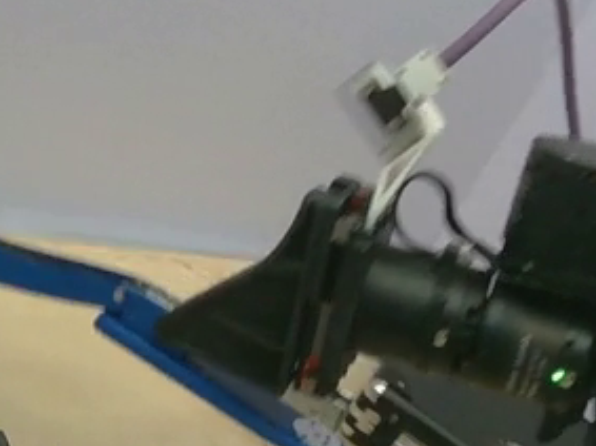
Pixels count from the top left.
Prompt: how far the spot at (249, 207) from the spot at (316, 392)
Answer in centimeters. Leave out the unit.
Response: 53.4

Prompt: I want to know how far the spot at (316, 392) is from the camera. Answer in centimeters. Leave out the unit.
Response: 38.7

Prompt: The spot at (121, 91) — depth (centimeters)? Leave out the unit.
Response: 74.7

